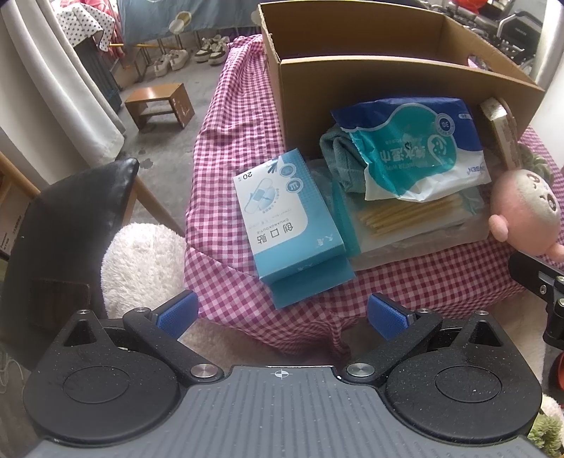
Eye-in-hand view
**Question:** Picture-wise, does getting the cardboard box located at (294, 239) to the grey-green cloth located at (343, 159) require moving it down or up?
**Answer:** up

**Question:** Is the cardboard box located at (294, 239) narrow enough for the fingers, given they open to 100 mm?
**Answer:** Yes.

